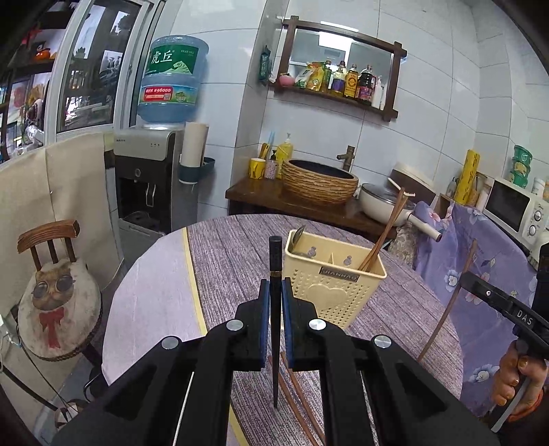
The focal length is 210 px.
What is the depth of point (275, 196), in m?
0.93
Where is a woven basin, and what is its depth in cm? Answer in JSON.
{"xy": [320, 180], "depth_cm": 84.1}
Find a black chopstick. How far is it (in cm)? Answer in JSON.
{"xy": [275, 260], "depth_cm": 11.1}
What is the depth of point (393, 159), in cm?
111.3
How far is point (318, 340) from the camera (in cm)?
7.2
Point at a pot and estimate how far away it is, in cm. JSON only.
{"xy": [381, 202], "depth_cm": 81.1}
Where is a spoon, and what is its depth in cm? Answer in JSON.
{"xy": [297, 236], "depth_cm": 30.9}
